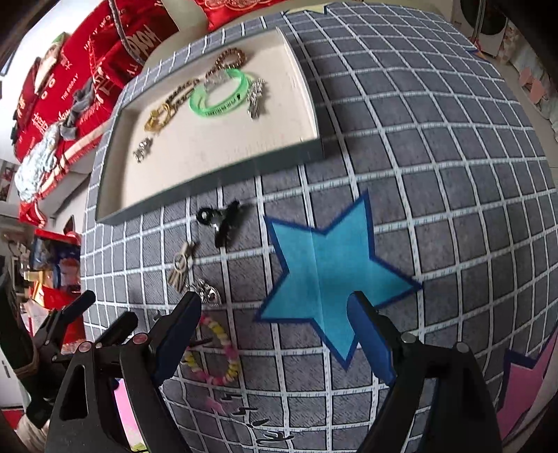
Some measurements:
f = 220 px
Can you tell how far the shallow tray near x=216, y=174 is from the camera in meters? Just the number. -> 0.168
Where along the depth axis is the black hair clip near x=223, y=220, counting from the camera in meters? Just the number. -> 0.178
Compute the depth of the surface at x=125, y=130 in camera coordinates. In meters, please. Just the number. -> 0.269
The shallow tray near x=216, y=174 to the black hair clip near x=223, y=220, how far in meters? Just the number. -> 0.039
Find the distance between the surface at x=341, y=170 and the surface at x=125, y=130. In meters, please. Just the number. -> 0.351
